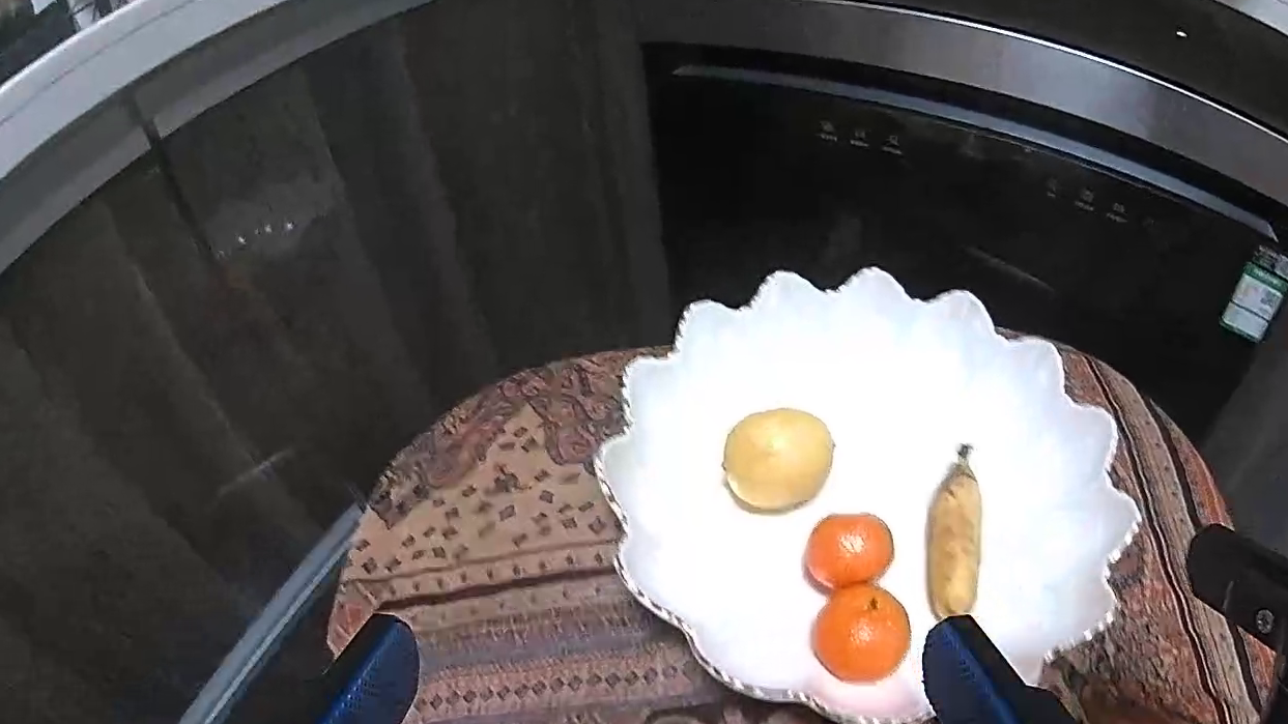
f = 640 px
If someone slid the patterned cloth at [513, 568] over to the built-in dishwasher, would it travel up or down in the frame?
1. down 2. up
2
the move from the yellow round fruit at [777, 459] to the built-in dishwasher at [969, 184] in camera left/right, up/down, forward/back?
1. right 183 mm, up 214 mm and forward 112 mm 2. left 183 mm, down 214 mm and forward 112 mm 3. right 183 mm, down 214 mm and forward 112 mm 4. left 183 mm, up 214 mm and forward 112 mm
1
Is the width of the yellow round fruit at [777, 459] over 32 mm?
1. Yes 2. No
1
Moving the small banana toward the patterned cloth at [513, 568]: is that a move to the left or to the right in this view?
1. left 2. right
1
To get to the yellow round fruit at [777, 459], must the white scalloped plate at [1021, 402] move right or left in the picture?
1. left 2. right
1
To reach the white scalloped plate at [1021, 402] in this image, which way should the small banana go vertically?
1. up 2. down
1
